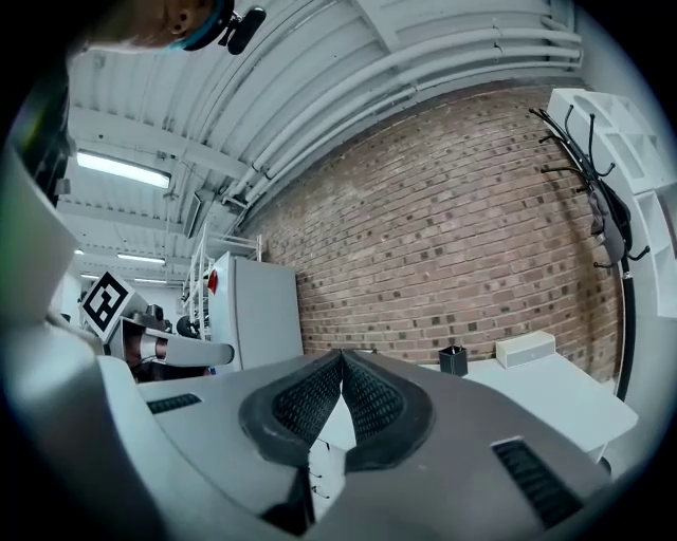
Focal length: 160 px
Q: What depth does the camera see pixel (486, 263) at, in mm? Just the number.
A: 633
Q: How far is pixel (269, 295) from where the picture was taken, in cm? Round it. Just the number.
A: 104
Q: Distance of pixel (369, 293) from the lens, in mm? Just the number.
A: 977
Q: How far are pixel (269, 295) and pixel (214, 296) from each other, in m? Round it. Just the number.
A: 0.41
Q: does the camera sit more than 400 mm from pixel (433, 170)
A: yep
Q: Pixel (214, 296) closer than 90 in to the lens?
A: yep
